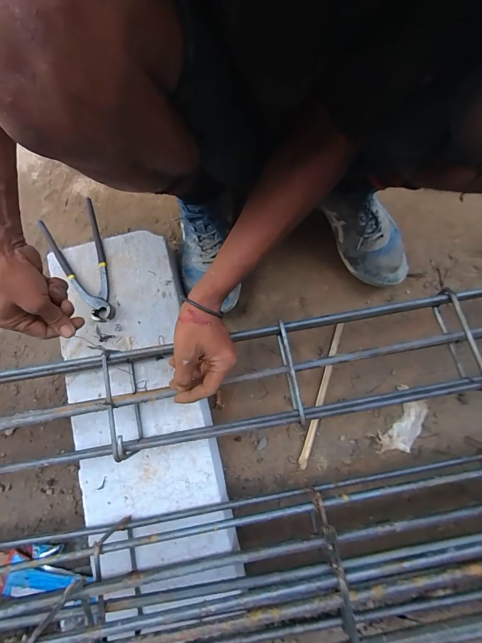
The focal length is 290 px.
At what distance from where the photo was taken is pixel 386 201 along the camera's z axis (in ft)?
1.908

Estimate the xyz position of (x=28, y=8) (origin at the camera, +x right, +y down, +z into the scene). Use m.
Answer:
(-0.088, -0.130, 0.121)

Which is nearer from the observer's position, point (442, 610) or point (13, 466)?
point (13, 466)

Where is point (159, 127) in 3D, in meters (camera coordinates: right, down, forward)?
(-0.061, -0.147, 0.219)

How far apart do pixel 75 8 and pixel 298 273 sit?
0.475 m

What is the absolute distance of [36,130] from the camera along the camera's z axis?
15.8cm

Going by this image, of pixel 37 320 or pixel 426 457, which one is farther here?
pixel 426 457

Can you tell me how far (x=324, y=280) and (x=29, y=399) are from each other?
589mm

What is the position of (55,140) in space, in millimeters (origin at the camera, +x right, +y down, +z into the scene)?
(-104, -101, 162)

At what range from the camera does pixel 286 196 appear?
0.317m

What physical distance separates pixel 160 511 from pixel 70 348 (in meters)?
0.279

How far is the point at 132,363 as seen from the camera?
1.460ft

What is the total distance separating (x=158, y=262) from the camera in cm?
47.7

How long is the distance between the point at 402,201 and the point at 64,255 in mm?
632

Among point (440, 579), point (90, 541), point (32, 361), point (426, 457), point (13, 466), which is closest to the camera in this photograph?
point (440, 579)

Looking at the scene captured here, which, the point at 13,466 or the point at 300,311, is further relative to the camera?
the point at 300,311

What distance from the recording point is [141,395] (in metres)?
0.374

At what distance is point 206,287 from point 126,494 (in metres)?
0.325

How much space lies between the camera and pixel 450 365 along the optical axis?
1.621 feet

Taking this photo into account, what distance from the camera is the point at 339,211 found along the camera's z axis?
487 millimetres

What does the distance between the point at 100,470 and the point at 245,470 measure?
0.228m

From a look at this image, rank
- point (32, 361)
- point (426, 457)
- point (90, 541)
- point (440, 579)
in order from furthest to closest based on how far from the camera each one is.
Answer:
point (32, 361) → point (426, 457) → point (90, 541) → point (440, 579)

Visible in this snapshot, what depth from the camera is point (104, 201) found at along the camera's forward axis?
1.918ft
